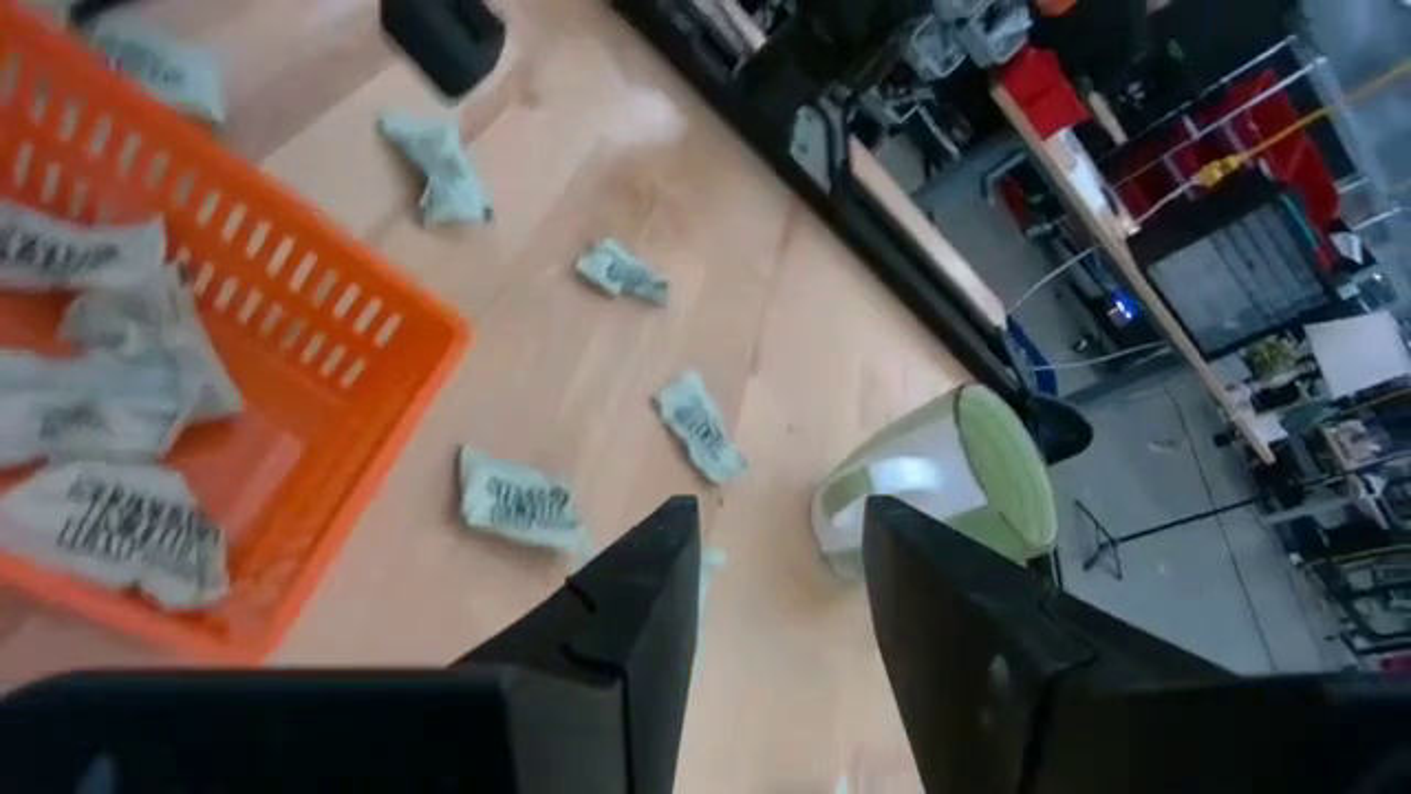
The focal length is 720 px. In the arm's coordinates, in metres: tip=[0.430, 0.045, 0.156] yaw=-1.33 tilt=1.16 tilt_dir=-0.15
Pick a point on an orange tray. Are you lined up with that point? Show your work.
Orange tray: at (340, 342)
Spot straight below the gripper: (371, 725)
Error right in the image ≈ -0.050 m
Error up in the image ≈ 0.100 m
Image right, in the arm's axes = (cos(yaw), sin(yaw)) = (cos(-1.33), sin(-1.33)) = (0.238, -0.971)
Image up, in the arm's axes = (-sin(yaw), cos(yaw)) = (0.971, 0.238)
Move = error right * image right + error up * image up = -0.050 * (0.238, -0.971) + 0.100 * (0.971, 0.238) = (0.085, 0.072) m
Goal = tip + move = (0.430, 0.045) + (0.085, 0.072) = (0.515, 0.117) m
Distance to move = sqrt(0.085^2 + 0.072^2) = 0.111 m
Lined up (within 0.02 m)? 0.111 >= 0.02, so no
